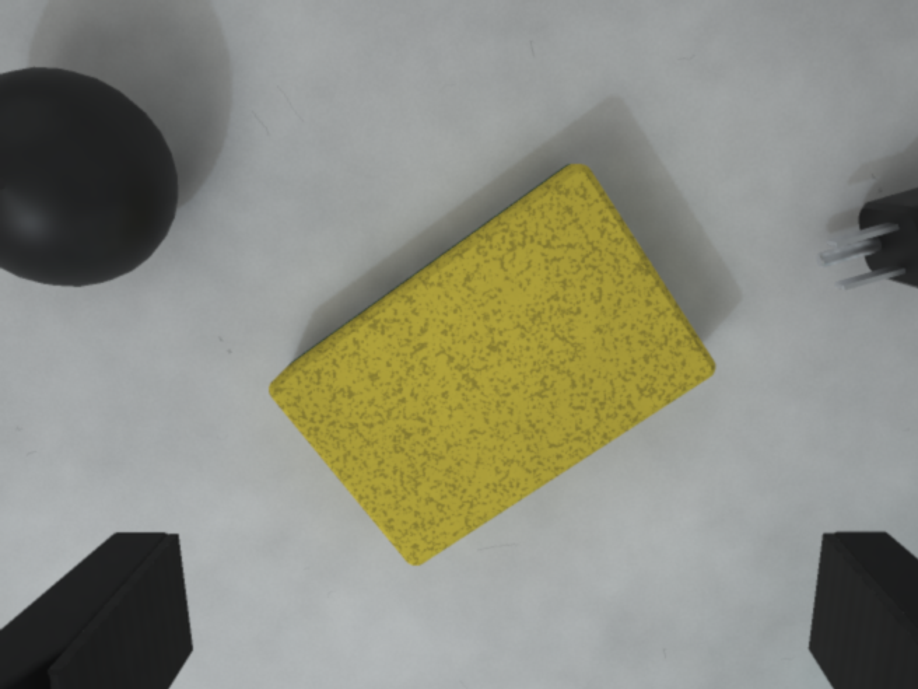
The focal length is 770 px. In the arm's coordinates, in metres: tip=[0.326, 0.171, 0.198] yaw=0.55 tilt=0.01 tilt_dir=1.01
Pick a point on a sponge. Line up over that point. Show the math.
Sponge: pixel (494, 367)
Going straight down, the gripper lands at: (496, 383)
Offset right in the picture ~ -0.001 m
Offset up in the picture ~ 0.004 m
Picture right, in the arm's axes = (cos(yaw), sin(yaw)) = (cos(0.55), sin(0.55)) = (0.853, 0.523)
Picture up, in the arm's axes = (-sin(yaw), cos(yaw)) = (-0.523, 0.853)
Move = offset right * picture right + offset up * picture up = -0.001 * (0.853, 0.523) + 0.004 * (-0.523, 0.853) = (-0.003, 0.003) m
Target = tip + move = (0.326, 0.171) + (-0.003, 0.003) = (0.323, 0.174) m
Distance to move = sqrt((-0.003)**2 + 0.003**2) = 0.004 m
Lined up before moving (within 0.02 m)? 0.004 < 0.02, so yes
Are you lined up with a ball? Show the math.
Ball: pixel (79, 179)
Going straight down, the gripper lands at: (496, 383)
Offset right in the picture ~ -0.100 m
Offset up in the picture ~ 0.058 m
Picture right, in the arm's axes = (cos(yaw), sin(yaw)) = (cos(0.55), sin(0.55)) = (0.853, 0.523)
Picture up, in the arm's axes = (-sin(yaw), cos(yaw)) = (-0.523, 0.853)
Move = offset right * picture right + offset up * picture up = -0.100 * (0.853, 0.523) + 0.058 * (-0.523, 0.853) = (-0.116, -0.003) m
Target = tip + move = (0.326, 0.171) + (-0.116, -0.003) = (0.210, 0.168) m
Distance to move = sqrt((-0.116)**2 + (-0.003)**2) = 0.116 m
Lined up (within 0.02 m)? 0.116 >= 0.02, so no
